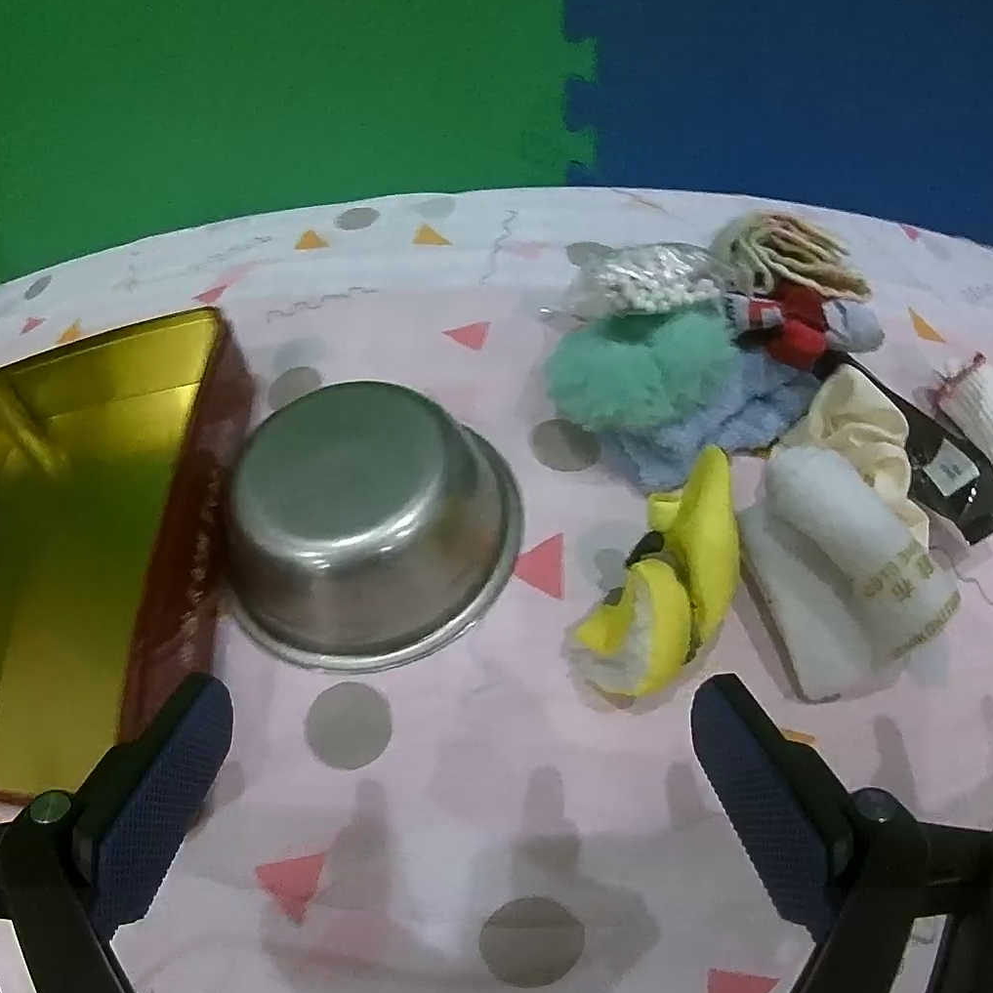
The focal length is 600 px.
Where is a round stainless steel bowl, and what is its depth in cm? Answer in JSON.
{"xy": [375, 524], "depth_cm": 19.8}
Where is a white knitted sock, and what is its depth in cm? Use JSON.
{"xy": [972, 410], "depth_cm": 22.8}
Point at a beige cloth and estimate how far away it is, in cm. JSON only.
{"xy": [852, 419], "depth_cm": 20.7}
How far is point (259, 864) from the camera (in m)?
0.17
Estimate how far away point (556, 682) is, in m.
0.20
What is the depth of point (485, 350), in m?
0.30
